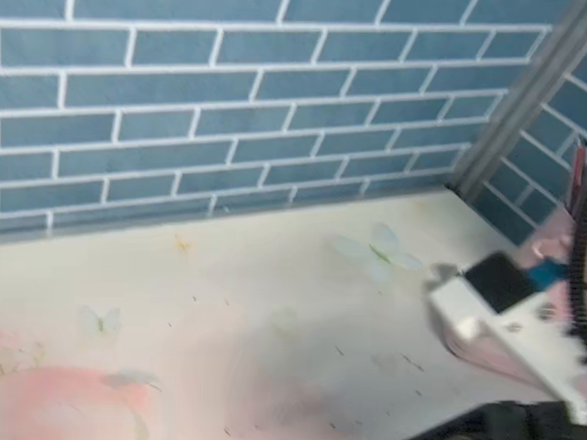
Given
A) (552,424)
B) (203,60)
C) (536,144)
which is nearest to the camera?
(552,424)

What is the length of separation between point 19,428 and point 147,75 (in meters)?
0.331

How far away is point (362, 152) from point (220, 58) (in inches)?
11.58

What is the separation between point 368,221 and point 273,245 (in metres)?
0.158

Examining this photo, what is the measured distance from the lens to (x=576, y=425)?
0.297 metres

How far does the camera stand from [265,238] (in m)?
0.655

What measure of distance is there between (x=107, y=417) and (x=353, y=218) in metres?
0.433

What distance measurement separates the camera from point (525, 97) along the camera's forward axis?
0.856 meters

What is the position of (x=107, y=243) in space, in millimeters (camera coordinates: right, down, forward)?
(-203, 25, 547)

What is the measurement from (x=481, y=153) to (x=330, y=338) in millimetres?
442

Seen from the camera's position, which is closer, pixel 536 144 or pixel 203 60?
pixel 203 60

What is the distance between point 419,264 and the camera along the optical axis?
729 millimetres

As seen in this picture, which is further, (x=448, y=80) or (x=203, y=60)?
(x=448, y=80)

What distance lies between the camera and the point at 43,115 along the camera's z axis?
464mm

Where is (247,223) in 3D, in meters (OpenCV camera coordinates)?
(-0.060, 0.006, 0.661)

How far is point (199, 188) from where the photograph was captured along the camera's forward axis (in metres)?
0.653

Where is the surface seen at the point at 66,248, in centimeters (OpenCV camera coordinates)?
(-24.0, 3.0, 51.8)

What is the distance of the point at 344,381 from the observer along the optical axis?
0.545 metres

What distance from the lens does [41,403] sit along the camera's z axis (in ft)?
1.280

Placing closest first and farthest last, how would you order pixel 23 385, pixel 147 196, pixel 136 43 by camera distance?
pixel 23 385
pixel 136 43
pixel 147 196

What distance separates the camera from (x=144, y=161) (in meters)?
0.573

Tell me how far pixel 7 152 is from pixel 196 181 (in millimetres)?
240

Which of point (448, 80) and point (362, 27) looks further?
point (448, 80)
